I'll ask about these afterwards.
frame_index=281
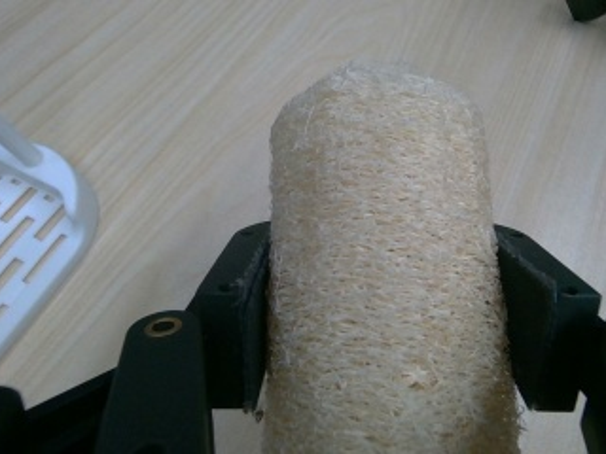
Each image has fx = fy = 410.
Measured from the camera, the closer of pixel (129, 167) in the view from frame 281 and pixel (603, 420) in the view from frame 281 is pixel (603, 420) in the view from frame 281.
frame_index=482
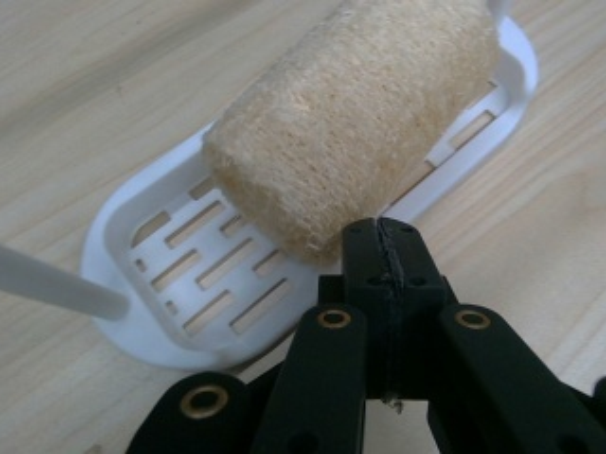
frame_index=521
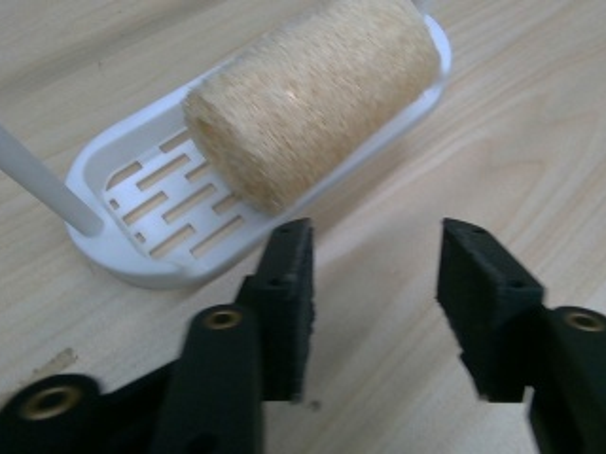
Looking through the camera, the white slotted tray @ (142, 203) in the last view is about 15.9 centimeters away.
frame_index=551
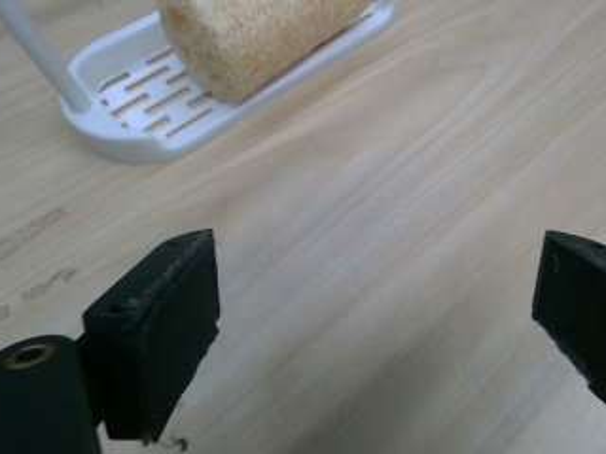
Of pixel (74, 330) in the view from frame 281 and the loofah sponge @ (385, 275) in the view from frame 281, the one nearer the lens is the loofah sponge @ (385, 275) in the view from frame 281.
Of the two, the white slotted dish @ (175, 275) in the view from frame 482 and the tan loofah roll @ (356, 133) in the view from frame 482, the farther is the white slotted dish.
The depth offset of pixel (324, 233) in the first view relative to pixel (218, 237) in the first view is -11.0 centimeters.
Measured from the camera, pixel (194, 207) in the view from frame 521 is 15.8 centimeters away.
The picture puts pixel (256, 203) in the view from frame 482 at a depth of 10.7 centimeters.
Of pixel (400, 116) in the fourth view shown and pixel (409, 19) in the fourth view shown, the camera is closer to pixel (400, 116) in the fourth view shown.
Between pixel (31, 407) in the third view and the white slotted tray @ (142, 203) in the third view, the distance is 10.8 centimeters.
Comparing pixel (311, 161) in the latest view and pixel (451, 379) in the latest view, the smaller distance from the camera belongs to pixel (451, 379) in the latest view.
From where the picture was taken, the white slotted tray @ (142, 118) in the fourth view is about 18.2 centimeters away.
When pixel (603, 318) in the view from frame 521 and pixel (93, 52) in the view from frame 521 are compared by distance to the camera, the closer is pixel (603, 318) in the view from frame 521.
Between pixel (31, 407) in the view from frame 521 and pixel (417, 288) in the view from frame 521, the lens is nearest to pixel (31, 407) in the view from frame 521.
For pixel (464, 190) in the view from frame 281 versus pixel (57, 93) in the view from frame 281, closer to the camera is pixel (464, 190) in the view from frame 281.
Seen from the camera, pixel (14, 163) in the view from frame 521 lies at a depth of 10.2 centimeters.
